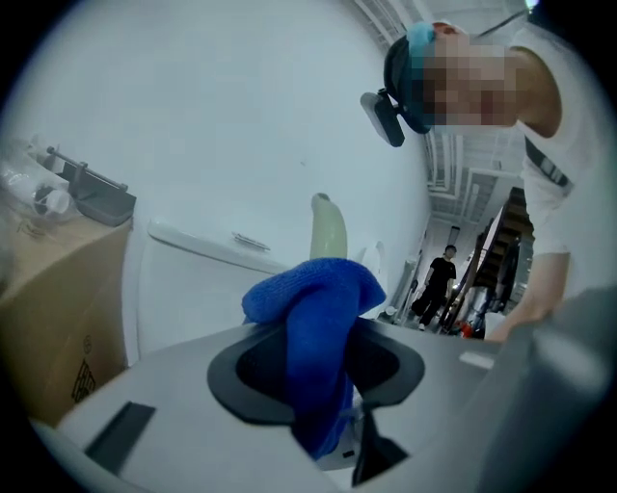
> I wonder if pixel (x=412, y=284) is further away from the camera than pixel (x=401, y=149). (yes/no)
Yes.
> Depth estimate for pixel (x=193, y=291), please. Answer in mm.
202 mm.
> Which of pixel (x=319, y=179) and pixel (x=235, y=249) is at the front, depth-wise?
Pixel (x=235, y=249).
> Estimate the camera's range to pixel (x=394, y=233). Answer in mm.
1271 mm.
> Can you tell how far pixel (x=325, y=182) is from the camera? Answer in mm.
590 mm.
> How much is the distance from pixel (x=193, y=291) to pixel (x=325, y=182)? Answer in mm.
584 mm.
